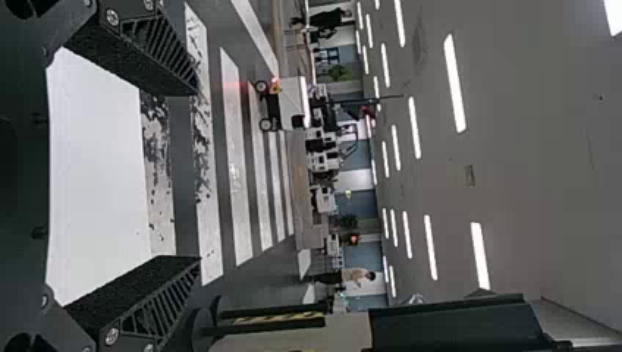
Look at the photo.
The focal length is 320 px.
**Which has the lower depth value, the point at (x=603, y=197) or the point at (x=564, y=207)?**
The point at (x=603, y=197)

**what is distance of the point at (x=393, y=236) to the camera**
11.04 meters

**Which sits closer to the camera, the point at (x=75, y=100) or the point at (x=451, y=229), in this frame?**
The point at (x=75, y=100)

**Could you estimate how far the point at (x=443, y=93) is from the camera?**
4.62 meters

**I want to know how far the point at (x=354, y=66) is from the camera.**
14.28 meters

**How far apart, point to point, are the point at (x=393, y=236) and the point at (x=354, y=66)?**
7.78 meters

